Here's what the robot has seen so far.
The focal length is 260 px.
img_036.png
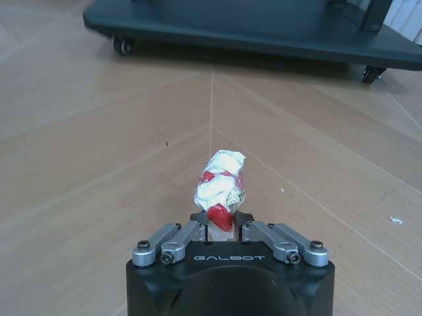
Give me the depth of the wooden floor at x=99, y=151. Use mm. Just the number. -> 349
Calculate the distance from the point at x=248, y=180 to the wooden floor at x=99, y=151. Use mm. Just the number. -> 204
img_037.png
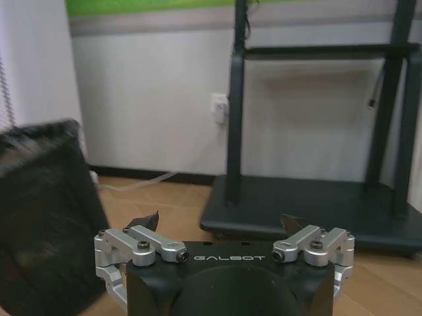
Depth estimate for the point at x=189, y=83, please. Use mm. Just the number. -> 1141
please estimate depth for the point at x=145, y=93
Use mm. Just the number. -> 1201
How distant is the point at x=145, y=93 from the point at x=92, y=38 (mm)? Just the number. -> 352
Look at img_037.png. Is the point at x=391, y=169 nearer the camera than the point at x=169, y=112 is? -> Yes.
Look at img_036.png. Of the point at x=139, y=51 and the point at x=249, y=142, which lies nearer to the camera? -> point at x=249, y=142
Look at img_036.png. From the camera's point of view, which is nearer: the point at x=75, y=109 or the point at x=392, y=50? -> point at x=75, y=109
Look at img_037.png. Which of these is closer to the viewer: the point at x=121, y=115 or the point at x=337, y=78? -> point at x=337, y=78
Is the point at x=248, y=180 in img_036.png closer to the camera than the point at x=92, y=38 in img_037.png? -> Yes.
